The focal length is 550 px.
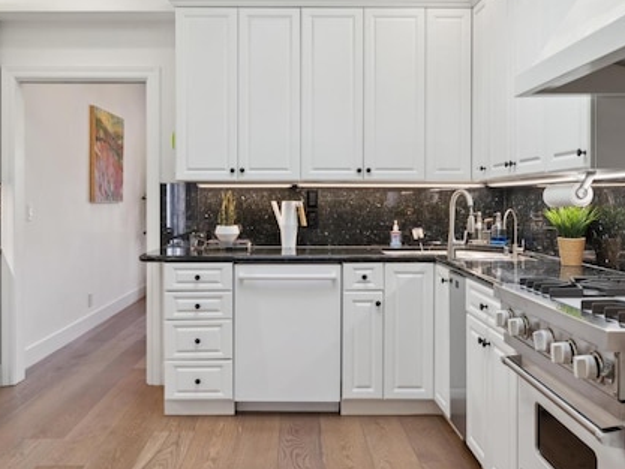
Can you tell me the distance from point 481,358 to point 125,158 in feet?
16.7

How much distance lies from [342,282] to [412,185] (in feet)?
3.09

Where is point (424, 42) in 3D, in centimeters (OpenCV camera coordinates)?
(72, -123, 349)

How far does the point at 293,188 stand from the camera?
3842 millimetres

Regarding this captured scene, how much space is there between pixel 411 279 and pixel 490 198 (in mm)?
1038

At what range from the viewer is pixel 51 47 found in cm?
376

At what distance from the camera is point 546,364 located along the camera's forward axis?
5.62 ft

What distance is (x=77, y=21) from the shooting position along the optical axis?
374 centimetres

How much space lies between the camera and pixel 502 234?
364 centimetres

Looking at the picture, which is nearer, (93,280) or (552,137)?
(552,137)

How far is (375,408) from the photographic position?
335cm

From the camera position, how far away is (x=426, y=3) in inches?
136

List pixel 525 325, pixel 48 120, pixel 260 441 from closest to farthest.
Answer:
1. pixel 525 325
2. pixel 260 441
3. pixel 48 120

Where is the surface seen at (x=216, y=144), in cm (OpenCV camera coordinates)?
(-61, -57, 347)

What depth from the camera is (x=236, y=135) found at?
3.46 m

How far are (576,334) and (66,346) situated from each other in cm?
438

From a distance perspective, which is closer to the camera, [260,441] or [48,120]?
[260,441]

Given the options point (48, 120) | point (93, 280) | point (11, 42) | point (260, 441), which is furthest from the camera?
point (93, 280)

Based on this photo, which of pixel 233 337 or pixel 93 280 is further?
pixel 93 280

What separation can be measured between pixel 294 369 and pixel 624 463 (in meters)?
2.12

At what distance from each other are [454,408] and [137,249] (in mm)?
5027

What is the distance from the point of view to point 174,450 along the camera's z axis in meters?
2.87

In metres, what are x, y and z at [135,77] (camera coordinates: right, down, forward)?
(-1.24, -1.10, 3.79)
